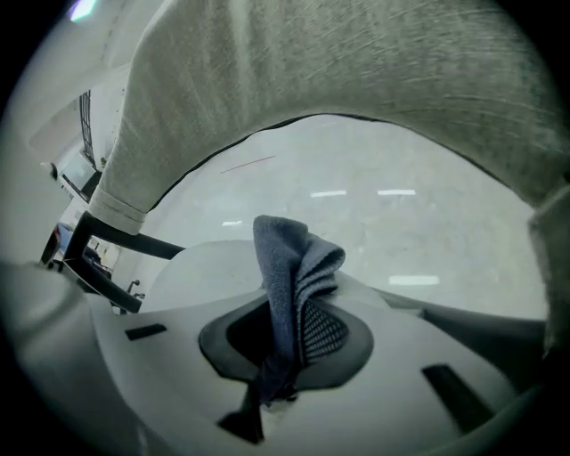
The camera sees the surface at (223, 172) at a depth of 1.652m.
The Euclidean distance from the surface at (295, 163) to the surface at (223, 172) measures 1.098m.
The segment joining the surface at (354, 271) and the surface at (401, 232) has a length of 0.279m.
The z-distance from the camera to the surface at (356, 199) is 0.679m.
